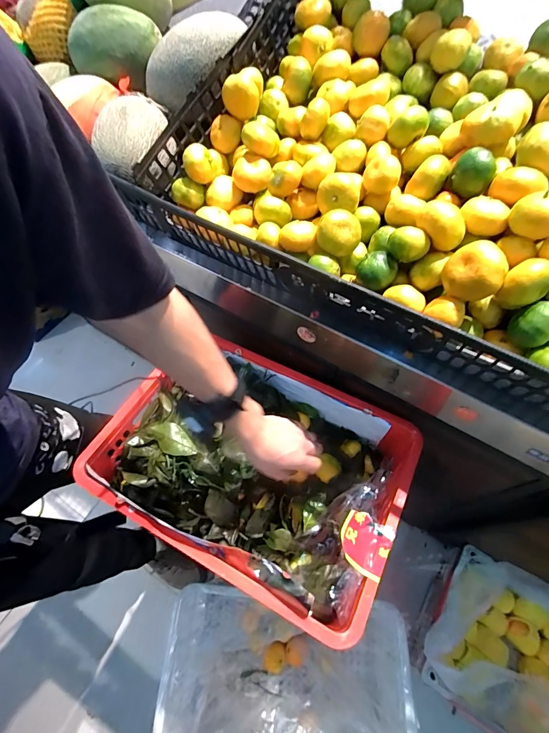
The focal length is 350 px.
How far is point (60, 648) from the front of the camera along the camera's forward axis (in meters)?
1.05

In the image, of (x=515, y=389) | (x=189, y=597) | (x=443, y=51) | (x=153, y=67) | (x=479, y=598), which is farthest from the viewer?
(x=479, y=598)

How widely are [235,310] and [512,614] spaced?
1105mm

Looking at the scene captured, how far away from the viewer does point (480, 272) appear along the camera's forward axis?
38.6cm

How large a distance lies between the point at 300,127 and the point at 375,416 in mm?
501

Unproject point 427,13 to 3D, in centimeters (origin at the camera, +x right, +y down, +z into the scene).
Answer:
(25.1, -58.1, 57.4)

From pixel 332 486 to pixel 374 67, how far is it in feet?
2.45

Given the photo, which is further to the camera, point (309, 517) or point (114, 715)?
point (114, 715)

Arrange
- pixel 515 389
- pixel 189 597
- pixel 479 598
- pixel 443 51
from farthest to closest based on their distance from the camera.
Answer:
pixel 479 598
pixel 189 597
pixel 443 51
pixel 515 389

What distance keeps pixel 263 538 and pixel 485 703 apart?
0.80 metres

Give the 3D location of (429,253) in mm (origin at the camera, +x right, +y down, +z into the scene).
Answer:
(201, -146, 453)

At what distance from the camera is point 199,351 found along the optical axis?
17.07 inches

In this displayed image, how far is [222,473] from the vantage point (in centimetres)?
62.8

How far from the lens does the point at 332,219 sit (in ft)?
1.54

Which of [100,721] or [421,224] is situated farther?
[100,721]

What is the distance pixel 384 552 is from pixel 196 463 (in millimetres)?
342

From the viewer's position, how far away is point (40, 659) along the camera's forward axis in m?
1.04

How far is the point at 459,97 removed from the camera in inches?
21.67

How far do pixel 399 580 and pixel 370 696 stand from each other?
338mm

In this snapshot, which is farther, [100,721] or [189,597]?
[100,721]

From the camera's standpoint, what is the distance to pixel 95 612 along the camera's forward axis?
108.1 cm

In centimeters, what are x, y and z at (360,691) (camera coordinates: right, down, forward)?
(20.8, 78.4, 84.3)

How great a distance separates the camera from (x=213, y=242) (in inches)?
22.17
